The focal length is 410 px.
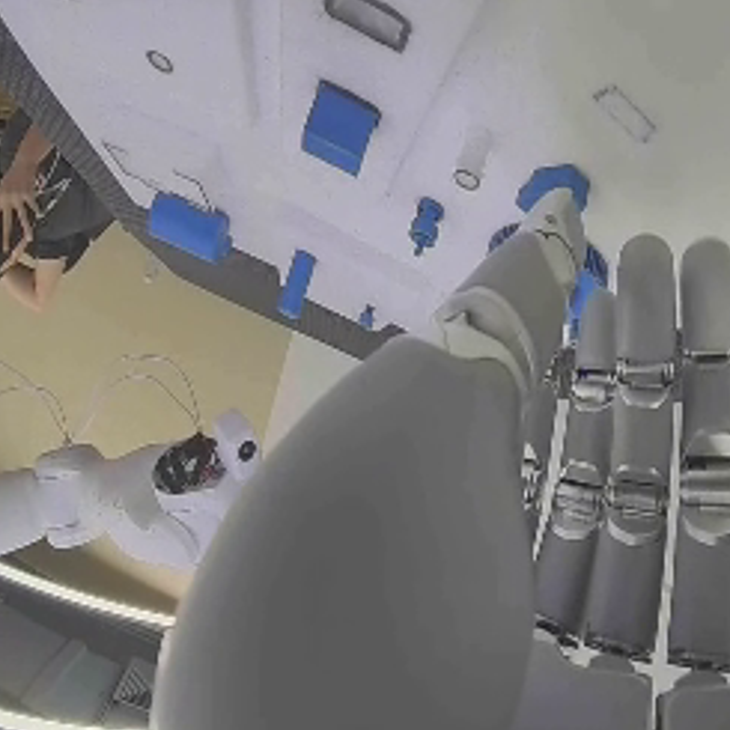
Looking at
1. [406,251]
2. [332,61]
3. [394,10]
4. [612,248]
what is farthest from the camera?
[406,251]

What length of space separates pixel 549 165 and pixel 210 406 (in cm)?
140.2

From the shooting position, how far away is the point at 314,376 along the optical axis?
1322 millimetres

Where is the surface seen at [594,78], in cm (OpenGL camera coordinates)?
(5.8, 6.3, -8.7)

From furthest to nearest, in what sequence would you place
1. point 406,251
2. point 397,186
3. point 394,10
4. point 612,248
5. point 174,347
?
point 174,347
point 406,251
point 397,186
point 612,248
point 394,10

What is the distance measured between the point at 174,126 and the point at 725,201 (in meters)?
0.246

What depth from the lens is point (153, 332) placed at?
4.780 ft

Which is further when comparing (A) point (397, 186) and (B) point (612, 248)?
(A) point (397, 186)

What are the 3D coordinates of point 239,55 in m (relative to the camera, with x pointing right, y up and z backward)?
(-0.046, 0.086, -0.126)

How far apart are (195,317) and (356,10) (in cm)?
147.8

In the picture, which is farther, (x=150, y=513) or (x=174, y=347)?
(x=174, y=347)

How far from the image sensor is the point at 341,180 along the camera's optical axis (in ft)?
0.614

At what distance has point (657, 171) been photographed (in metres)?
0.100

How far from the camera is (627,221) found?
0.125 m

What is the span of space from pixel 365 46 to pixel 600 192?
3.45 inches

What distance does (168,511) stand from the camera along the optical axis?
352 millimetres

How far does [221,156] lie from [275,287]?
0.814 feet

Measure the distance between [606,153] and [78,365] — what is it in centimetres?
173.0

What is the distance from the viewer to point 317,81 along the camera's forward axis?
123 millimetres

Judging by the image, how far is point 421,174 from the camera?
6.31 inches

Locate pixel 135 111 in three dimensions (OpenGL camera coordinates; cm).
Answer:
(-12.4, 10.6, -18.5)

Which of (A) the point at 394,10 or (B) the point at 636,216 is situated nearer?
(A) the point at 394,10

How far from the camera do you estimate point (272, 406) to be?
1347 millimetres
